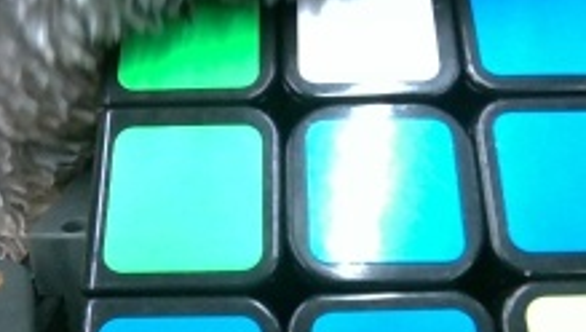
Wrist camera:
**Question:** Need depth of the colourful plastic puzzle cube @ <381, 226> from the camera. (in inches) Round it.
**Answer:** Approximately 3 inches.

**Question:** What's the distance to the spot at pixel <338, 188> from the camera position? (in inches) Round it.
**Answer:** Approximately 3 inches.

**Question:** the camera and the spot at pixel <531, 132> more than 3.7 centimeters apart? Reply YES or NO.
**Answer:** YES.

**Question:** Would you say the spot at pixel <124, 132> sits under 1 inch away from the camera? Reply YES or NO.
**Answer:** NO.

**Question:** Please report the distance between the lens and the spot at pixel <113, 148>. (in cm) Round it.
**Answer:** Approximately 8 centimeters.

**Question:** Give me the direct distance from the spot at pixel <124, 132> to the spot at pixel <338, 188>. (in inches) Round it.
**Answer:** Approximately 1 inch.

